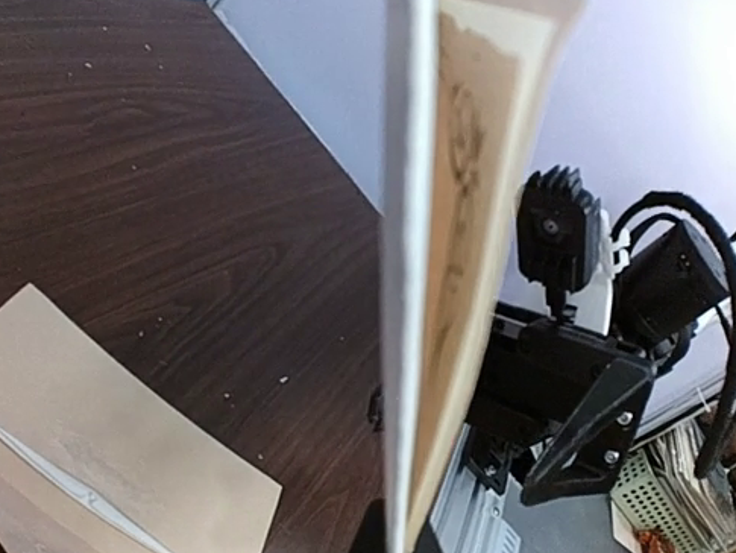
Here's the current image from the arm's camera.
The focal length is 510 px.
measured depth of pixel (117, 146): 0.406 m
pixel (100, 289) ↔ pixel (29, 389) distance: 0.095 m
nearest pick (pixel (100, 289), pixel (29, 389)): pixel (29, 389)
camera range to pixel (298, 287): 0.488 m
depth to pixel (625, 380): 0.195 m
